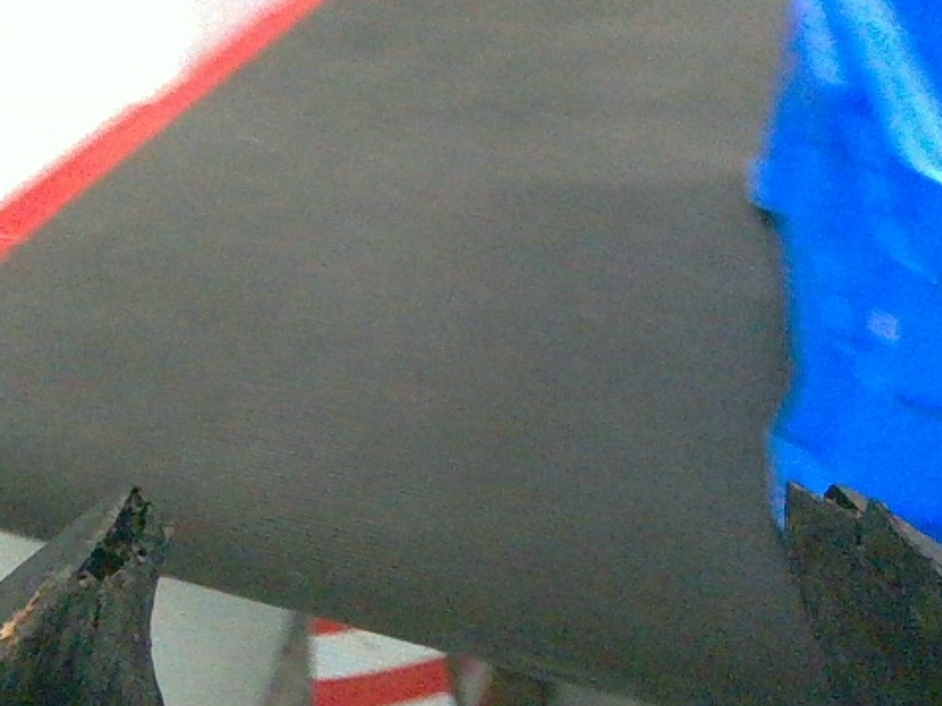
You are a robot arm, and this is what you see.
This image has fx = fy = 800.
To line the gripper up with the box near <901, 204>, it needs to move 12.8cm to the right.
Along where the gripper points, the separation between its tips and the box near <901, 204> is 13.6cm.
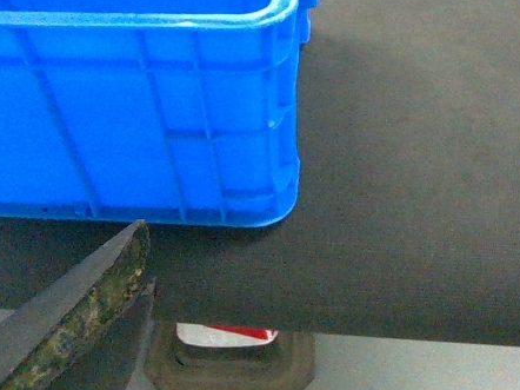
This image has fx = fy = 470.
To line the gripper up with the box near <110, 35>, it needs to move 10.8cm to the left.
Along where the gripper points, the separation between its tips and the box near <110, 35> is 15.1cm.
